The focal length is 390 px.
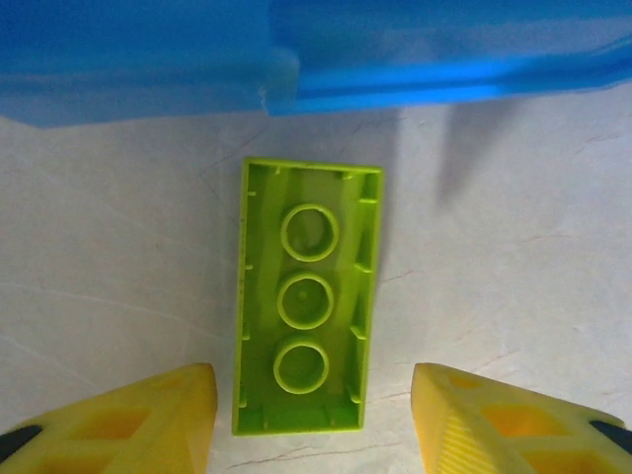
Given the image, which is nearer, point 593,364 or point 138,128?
point 138,128

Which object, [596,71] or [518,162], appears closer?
[596,71]

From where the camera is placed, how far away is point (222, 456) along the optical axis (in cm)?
10.3

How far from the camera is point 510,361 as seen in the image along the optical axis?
0.380 feet

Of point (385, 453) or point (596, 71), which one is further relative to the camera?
point (385, 453)

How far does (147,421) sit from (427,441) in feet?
0.188

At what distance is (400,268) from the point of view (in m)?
0.106

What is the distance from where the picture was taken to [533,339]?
0.381 feet

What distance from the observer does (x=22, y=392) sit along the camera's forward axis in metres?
0.093

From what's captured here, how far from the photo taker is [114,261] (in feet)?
0.305

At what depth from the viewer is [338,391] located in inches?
4.10

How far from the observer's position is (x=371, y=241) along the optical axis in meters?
0.097

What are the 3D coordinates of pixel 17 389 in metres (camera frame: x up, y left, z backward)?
(-0.036, 0.071, -0.092)

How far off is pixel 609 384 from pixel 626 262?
40mm

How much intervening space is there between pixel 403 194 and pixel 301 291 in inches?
1.47

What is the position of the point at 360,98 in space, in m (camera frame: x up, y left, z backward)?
(0.026, -0.009, -0.071)

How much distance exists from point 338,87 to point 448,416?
0.202 ft
